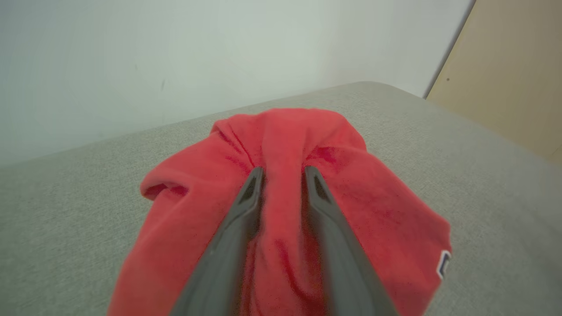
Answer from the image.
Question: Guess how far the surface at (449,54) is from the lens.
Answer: around 102.7 cm

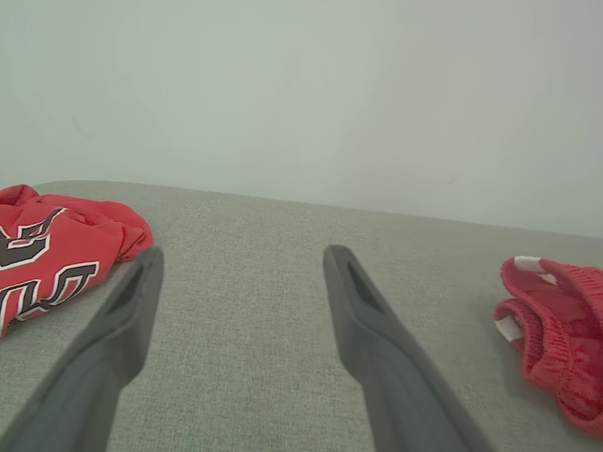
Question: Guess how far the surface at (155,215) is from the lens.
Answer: around 38.6 cm

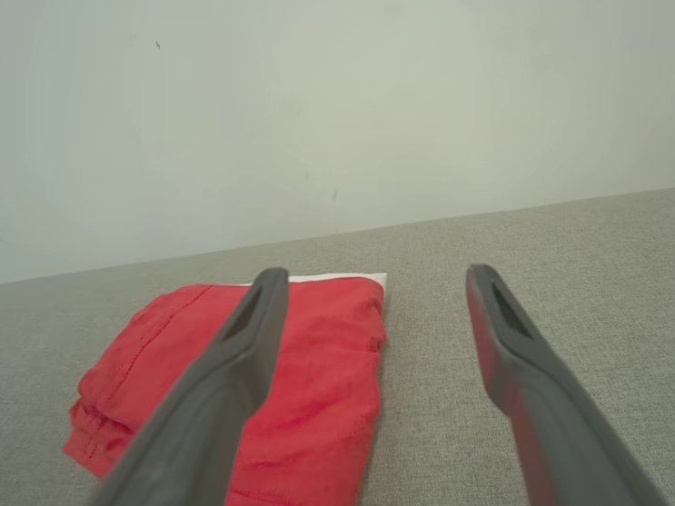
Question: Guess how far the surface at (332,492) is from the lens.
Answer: around 19.4 cm

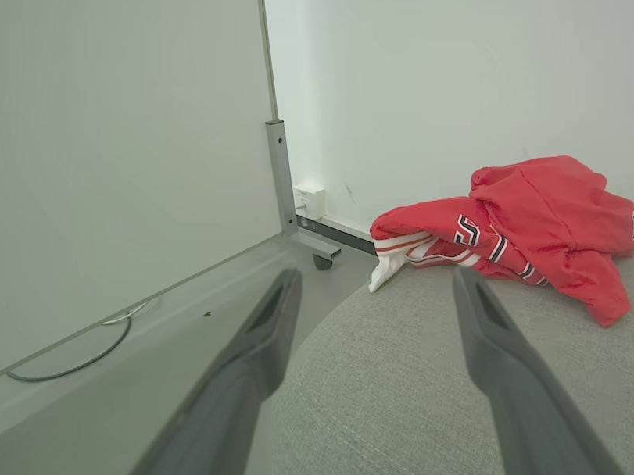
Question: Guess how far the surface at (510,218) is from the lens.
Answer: around 35.3 cm

